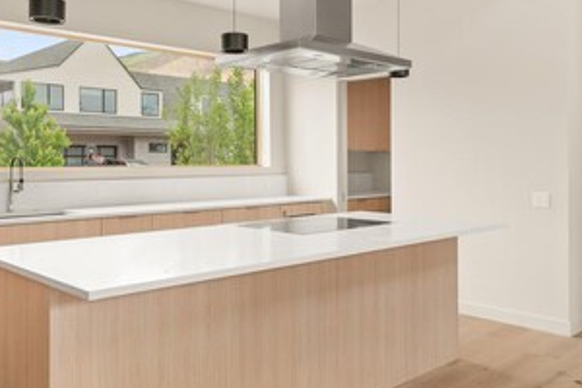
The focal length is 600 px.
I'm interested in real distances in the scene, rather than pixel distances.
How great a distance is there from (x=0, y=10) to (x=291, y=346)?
128 inches

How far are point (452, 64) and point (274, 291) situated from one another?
3103mm

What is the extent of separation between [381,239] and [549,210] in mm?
2270

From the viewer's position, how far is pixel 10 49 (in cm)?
440

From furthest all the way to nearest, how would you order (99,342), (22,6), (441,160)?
(441,160) > (22,6) > (99,342)

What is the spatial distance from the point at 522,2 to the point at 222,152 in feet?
9.83

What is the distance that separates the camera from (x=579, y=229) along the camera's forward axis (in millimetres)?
4696

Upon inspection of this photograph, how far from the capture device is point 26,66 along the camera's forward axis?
452 centimetres

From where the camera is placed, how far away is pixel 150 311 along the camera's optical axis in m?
2.22

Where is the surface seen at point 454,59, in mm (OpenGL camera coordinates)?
(1305, 1108, -5028)

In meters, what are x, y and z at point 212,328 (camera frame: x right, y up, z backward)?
(-0.33, -0.54, -2.44)

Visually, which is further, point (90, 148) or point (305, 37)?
point (90, 148)

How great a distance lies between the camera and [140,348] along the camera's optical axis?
7.20 ft

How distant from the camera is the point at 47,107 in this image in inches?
182

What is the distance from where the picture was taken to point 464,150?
5.02m

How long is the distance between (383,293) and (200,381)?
1258 mm

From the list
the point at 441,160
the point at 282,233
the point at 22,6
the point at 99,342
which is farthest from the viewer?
the point at 441,160

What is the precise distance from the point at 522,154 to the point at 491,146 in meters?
0.24

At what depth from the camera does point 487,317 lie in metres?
4.97

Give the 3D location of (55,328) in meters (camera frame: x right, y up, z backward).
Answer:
(-0.78, -0.44, -1.93)

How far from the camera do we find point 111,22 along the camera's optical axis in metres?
4.88

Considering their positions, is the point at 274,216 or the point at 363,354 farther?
the point at 274,216

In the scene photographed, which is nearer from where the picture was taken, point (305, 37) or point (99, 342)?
point (99, 342)
